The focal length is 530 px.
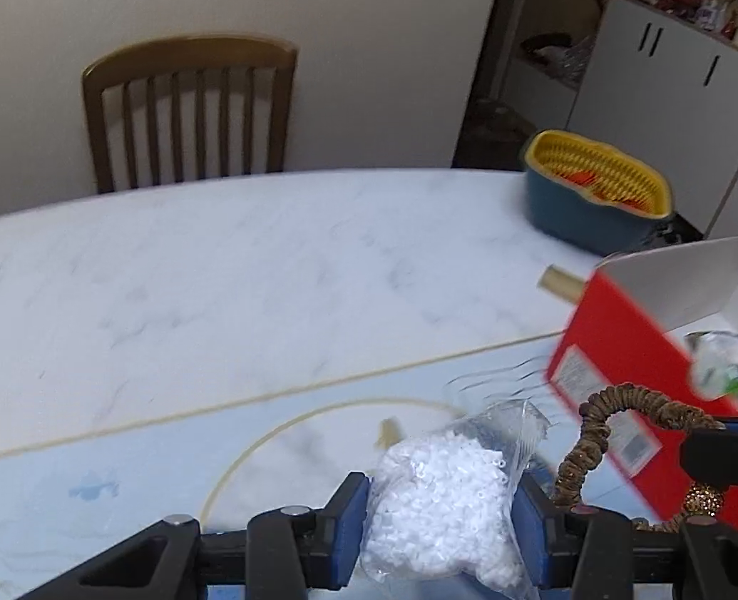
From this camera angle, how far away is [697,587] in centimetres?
6.0

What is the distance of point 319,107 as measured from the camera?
1.268 m

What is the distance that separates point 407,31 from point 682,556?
134.4 centimetres

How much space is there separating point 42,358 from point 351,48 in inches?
42.29

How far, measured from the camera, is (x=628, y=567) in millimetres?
70

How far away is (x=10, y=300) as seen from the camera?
401mm

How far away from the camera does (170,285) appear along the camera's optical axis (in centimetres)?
43.7

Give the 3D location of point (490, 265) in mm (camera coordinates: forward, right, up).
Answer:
(514, 118, 35)

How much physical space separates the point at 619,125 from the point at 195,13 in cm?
205.4

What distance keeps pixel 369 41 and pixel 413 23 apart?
122mm

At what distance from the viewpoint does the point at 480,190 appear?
633 mm

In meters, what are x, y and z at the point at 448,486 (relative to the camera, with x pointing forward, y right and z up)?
(0.137, 0.021, -0.050)

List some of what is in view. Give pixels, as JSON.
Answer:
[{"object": "open red box", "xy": [631, 375]}]

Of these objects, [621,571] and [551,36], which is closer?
[621,571]

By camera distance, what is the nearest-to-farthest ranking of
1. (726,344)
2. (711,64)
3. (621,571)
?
1. (621,571)
2. (726,344)
3. (711,64)

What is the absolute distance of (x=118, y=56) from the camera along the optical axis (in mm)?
903

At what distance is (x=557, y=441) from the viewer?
356 mm

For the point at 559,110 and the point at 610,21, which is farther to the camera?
the point at 559,110
